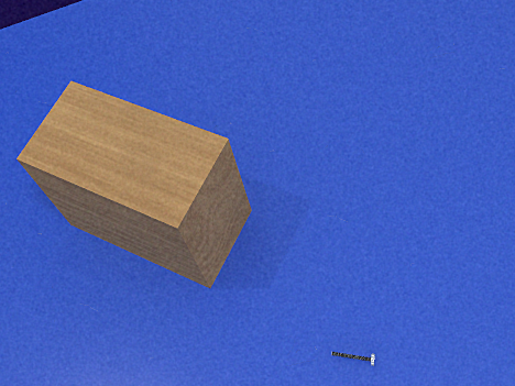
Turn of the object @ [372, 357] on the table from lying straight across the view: 10 degrees
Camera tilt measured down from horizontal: 62 degrees
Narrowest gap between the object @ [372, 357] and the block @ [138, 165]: 3.6 inches
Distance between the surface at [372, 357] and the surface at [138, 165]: 7.2 inches
